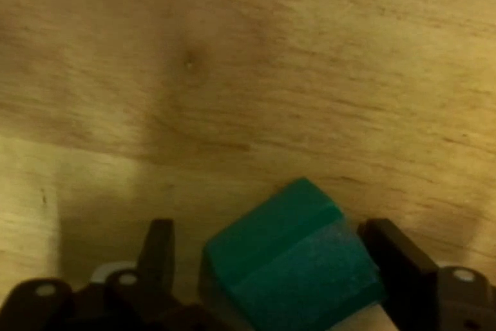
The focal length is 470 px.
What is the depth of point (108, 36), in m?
0.14
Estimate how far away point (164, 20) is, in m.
0.14
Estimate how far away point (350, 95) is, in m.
0.15
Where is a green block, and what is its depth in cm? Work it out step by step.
Location: (298, 272)
Edges: (245, 214), (325, 330)
Span in pixels = √((325 - 245)² + (330 - 214)²) = 141 px
Actual span ≈ 4.4 cm
Distance = focal length · actual span / span in pixels = 470 · 4.4 / 141 = 14.7 cm
